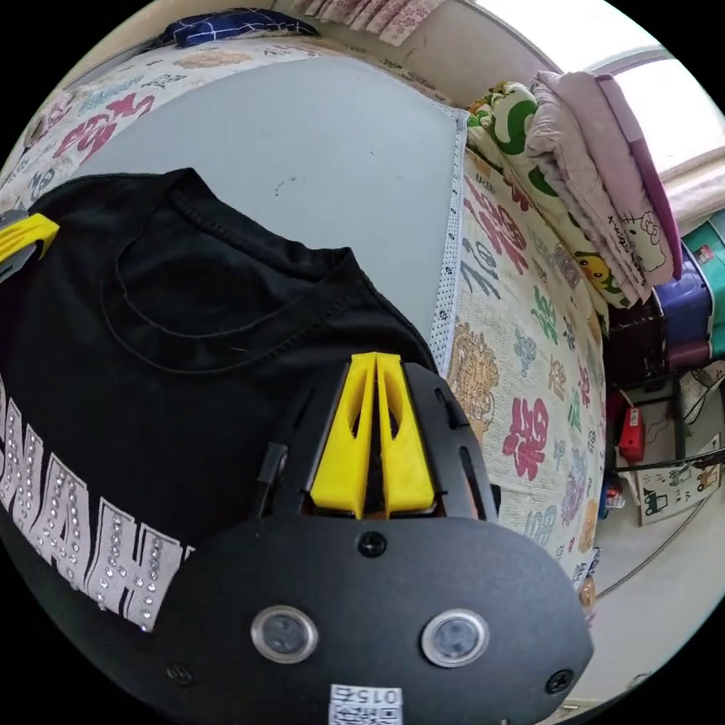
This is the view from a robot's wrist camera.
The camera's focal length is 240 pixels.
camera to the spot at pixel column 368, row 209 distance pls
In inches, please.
about 9.7 inches

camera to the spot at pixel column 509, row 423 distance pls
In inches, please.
about 11.7 inches

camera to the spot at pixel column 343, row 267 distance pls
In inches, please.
about 7.6 inches

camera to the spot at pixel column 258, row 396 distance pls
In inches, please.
about 6.2 inches

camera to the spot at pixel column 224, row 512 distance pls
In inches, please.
about 5.1 inches

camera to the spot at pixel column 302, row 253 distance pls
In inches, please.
about 7.4 inches

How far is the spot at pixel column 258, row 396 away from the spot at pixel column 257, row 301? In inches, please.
about 2.7 inches

